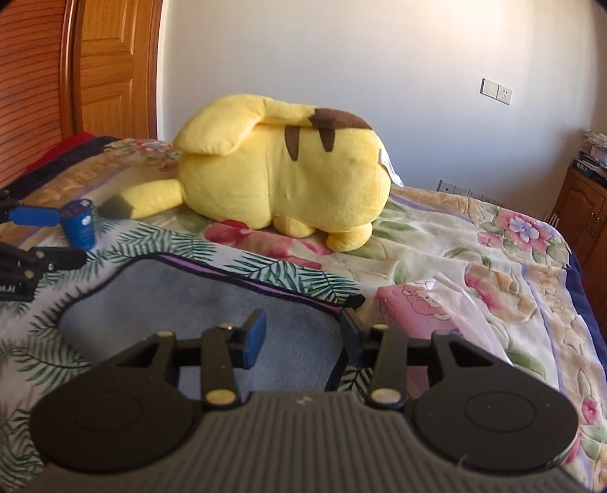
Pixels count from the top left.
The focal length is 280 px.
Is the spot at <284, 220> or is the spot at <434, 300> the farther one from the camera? The spot at <284, 220>
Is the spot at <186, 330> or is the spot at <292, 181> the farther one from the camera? The spot at <292, 181>
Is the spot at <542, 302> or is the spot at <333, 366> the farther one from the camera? The spot at <542, 302>
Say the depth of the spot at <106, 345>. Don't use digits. Twenty-one centimetres
